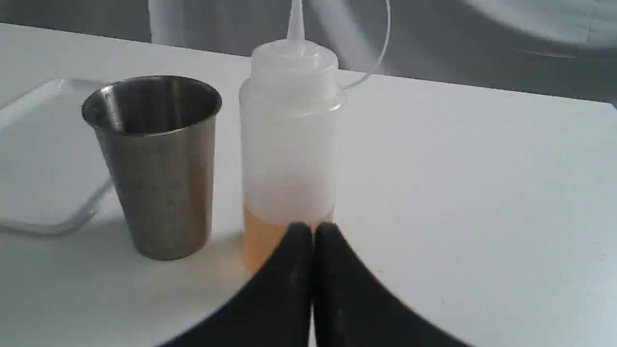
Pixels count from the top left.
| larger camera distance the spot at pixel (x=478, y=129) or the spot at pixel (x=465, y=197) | The spot at pixel (x=478, y=129) |
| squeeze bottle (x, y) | (x=289, y=144) |
